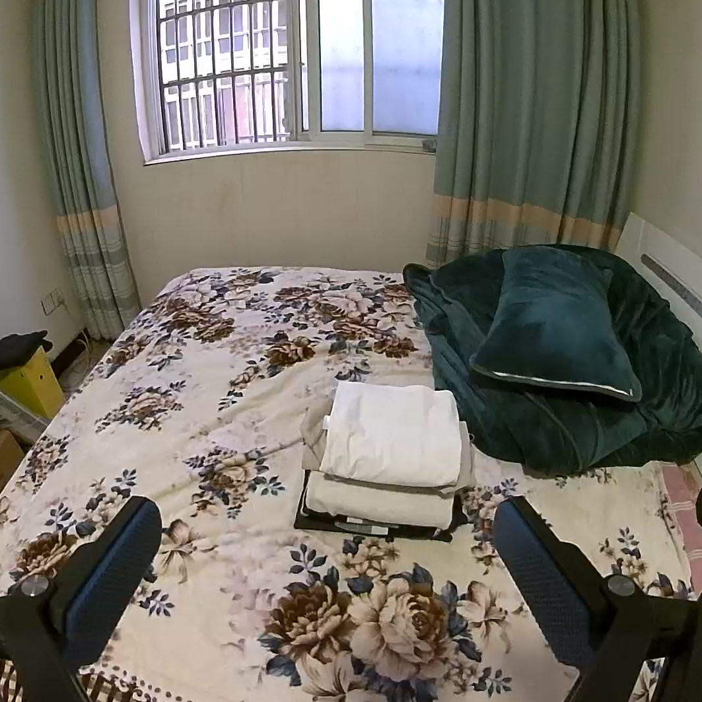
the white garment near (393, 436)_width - 23.9 cm
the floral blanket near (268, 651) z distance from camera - 55.8 cm
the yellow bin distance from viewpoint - 150.4 cm
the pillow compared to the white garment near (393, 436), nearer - the white garment
